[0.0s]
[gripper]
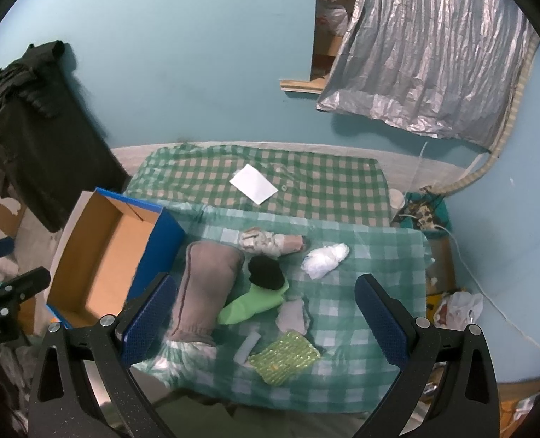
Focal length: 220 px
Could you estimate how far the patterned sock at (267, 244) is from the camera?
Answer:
about 39.0 cm
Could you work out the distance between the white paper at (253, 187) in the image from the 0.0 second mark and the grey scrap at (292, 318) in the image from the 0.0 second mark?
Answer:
about 63.6 cm
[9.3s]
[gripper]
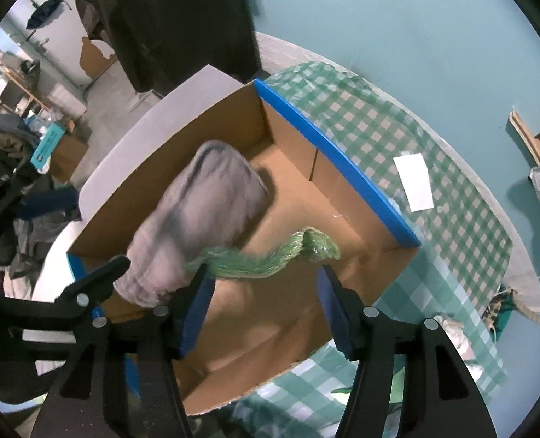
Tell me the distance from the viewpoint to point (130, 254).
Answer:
about 21.0 cm
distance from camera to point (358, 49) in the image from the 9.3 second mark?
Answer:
about 52.8 cm
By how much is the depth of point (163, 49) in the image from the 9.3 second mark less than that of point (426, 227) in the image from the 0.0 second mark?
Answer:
57.8 cm
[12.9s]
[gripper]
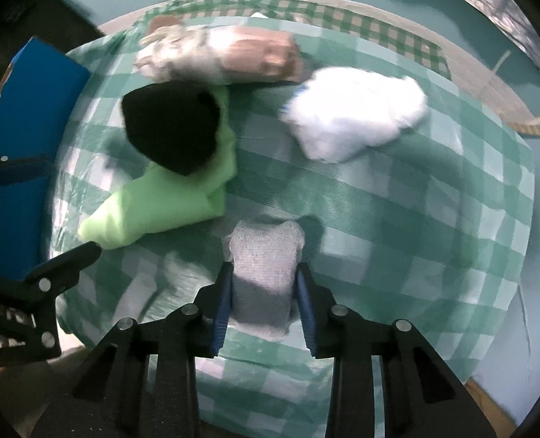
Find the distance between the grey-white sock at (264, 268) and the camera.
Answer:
about 11.1 cm
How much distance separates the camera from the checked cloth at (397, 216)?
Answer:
about 12.5 cm
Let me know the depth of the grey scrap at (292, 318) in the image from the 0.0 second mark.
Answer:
about 34.1 cm
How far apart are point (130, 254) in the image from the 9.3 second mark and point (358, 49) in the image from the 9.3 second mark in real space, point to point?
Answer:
about 83.2 cm
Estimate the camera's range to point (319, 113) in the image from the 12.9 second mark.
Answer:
about 9.1 cm
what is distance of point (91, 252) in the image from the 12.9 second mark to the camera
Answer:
about 10.1 cm
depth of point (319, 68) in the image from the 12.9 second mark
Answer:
about 12.9 cm
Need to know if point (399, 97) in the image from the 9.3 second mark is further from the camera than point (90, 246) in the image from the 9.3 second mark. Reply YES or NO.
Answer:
YES
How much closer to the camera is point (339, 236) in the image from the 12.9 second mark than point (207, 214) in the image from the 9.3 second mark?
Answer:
9.9 cm
